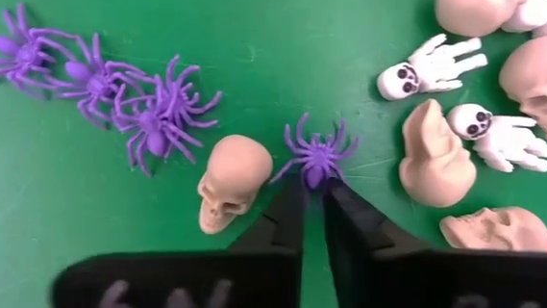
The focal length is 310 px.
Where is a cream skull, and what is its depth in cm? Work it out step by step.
Pixel: (231, 180)
Endpoints: (200, 227), (255, 140)
Size in pixels = √((255 - 200)² + (227 - 140)²) = 103 px
True size ≈ 3.2 cm
Distance = focal length · true size / size in pixels = 310 · 3.2 / 103 = 9.6 cm
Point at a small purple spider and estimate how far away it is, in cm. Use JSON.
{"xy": [312, 159], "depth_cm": 10.6}
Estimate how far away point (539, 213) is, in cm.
11.1
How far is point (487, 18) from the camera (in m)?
0.094
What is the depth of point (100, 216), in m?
0.108
